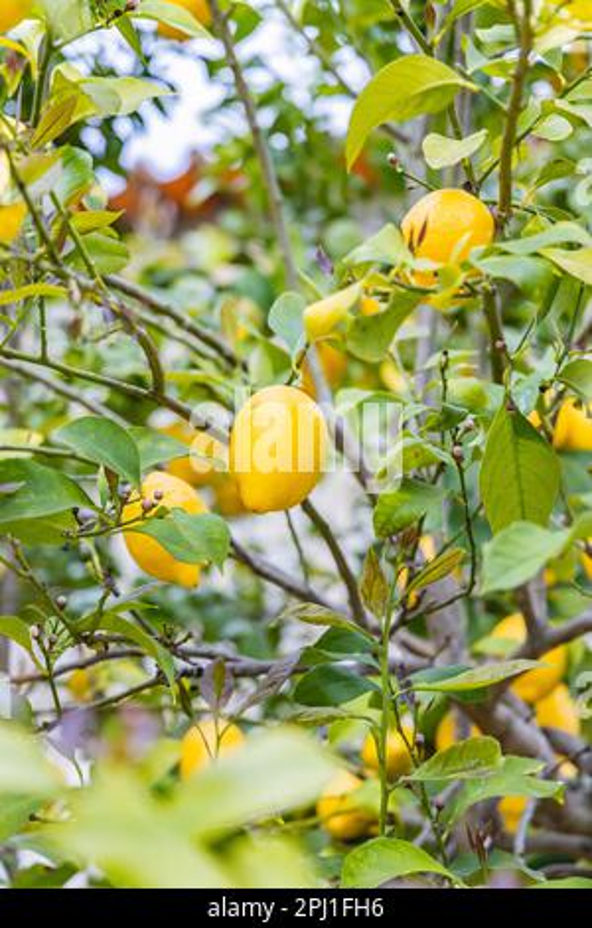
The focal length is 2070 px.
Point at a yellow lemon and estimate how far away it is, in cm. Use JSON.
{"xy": [277, 449], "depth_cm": 136.0}
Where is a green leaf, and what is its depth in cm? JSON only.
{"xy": [257, 782], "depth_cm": 80.7}
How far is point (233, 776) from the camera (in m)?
0.814
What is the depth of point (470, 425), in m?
1.418
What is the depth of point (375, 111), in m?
1.229
